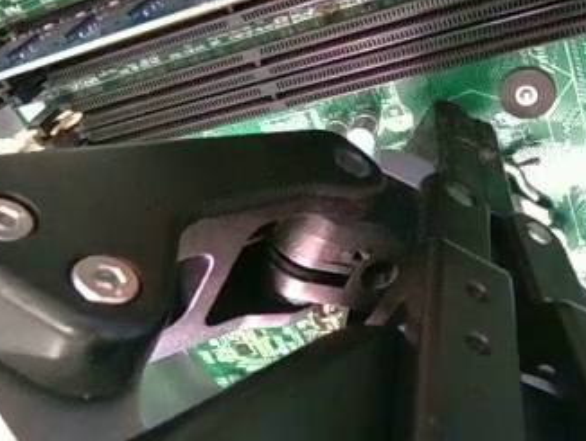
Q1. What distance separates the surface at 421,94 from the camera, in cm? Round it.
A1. The surface at 421,94 sits about 16 centimetres away.

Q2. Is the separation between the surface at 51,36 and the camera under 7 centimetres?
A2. No

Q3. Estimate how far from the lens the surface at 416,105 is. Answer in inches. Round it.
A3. 6 inches.

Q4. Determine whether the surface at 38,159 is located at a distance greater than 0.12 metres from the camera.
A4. No

